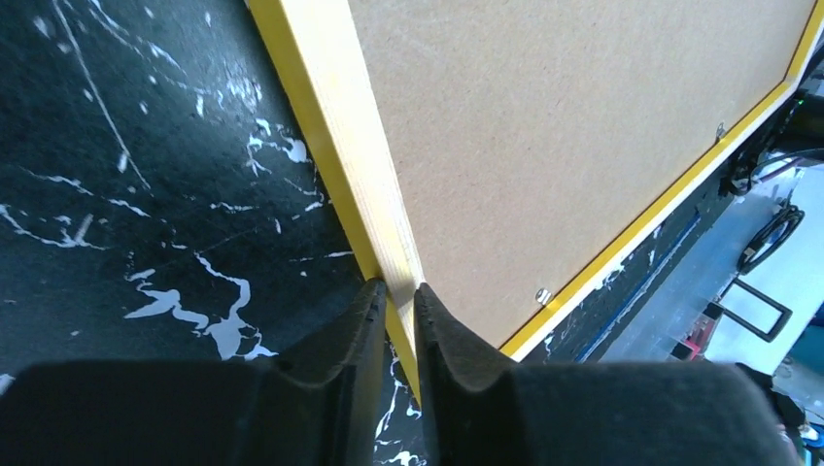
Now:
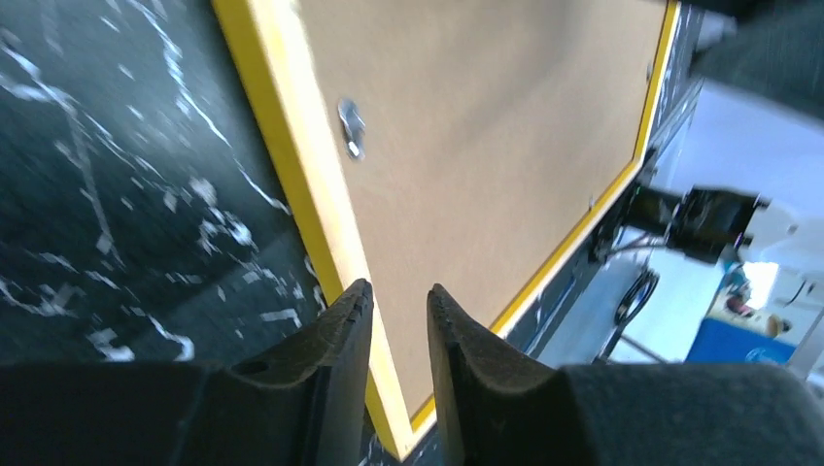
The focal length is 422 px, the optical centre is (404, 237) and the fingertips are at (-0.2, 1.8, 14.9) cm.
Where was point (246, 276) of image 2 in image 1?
[306, 204]
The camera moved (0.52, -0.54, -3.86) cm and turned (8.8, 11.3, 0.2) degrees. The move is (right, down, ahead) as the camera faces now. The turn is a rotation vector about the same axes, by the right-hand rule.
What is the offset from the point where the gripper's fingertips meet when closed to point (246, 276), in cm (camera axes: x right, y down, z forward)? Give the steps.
Match in image 1: (306, 204)
Lens distortion: small
Without the rotation = (306, 204) rotated by (-8.8, -11.3, -0.2) degrees = (213, 270)
Parallax in x = 213 - 246 = -33 px
Pixels from centre = 213 - 404 = -191 px
Depth = (focal length * move right - pixels from centre * move ahead) / parallax = (422 * 0.52 - (-191) * (-3.86)) / (-33) = (219.44 - 737.26) / (-33) = -517.82 / (-33) = 15.7 cm
Right of the camera = (x - centre x) * depth / focal length = (246 - 404) * 15.7 / 422 = -5.9 cm
Down from the camera = (y - centre y) * depth / focal length = (276 - 237) * 15.7 / 422 = 1.5 cm
From the fingertips = (right, down, depth) - fingertips = (-5.9, 1.5, 15.7) - (-0.2, 1.8, 14.9) = (-5.7, -0.3, 0.8) cm
Between the fingers? no
